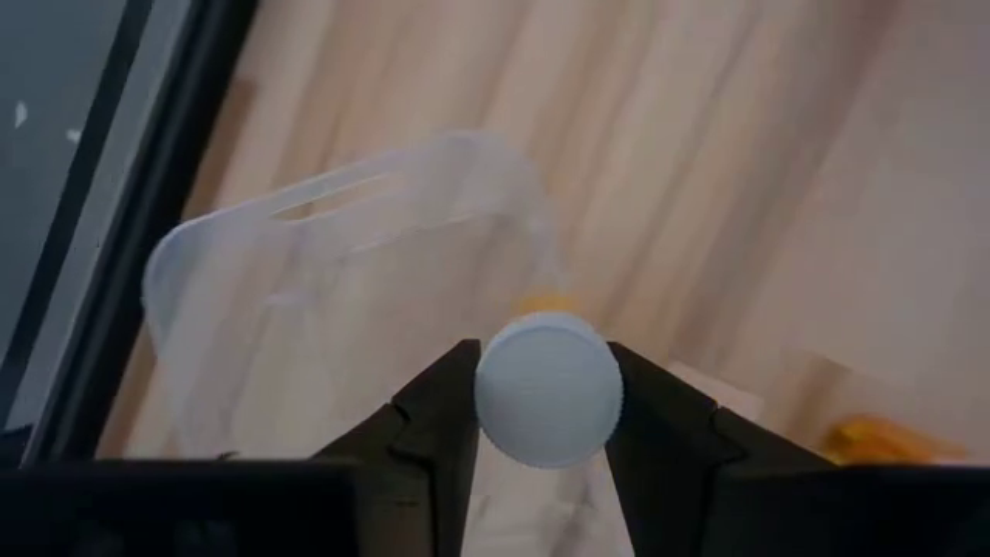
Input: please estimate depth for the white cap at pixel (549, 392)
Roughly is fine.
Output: 3 inches.
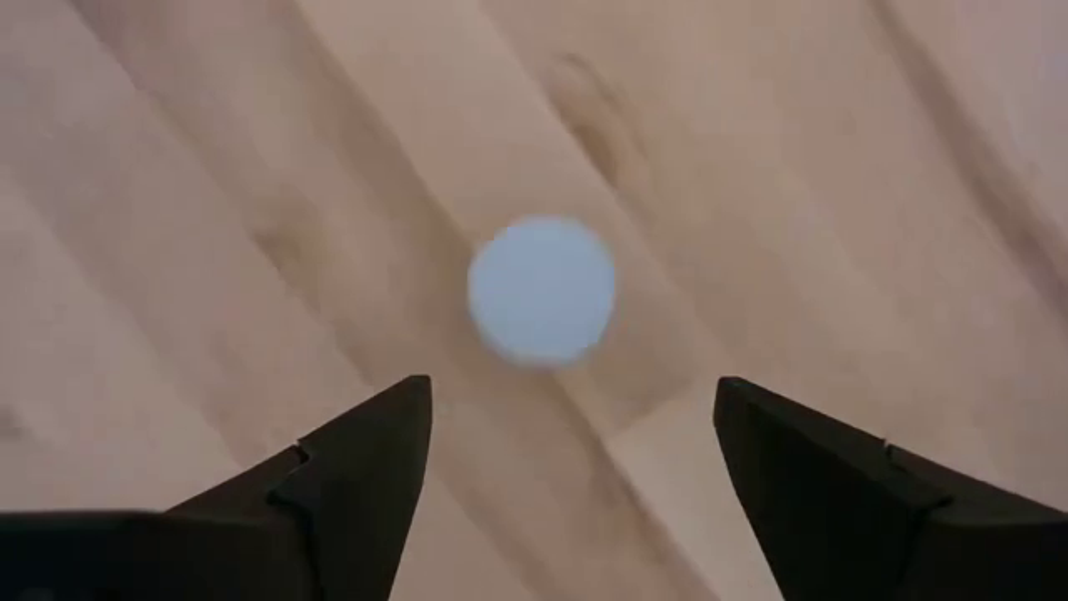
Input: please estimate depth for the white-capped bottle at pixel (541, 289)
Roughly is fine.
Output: 4 inches.
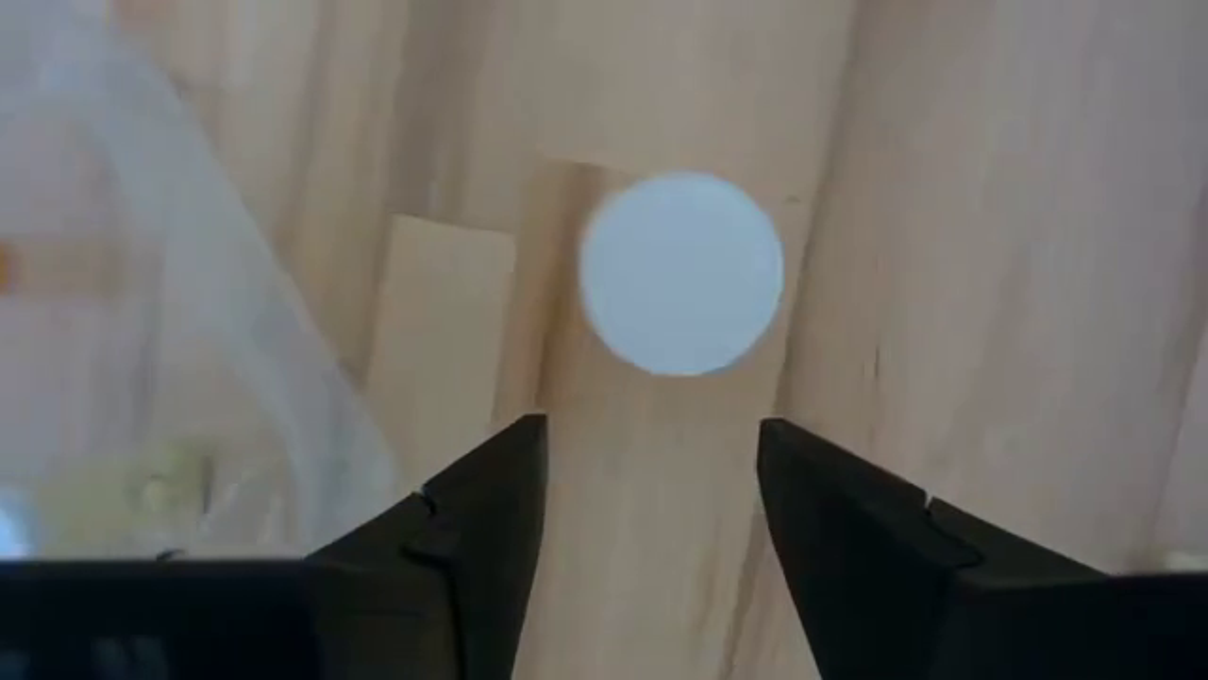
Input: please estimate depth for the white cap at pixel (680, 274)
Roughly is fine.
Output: 5 inches.
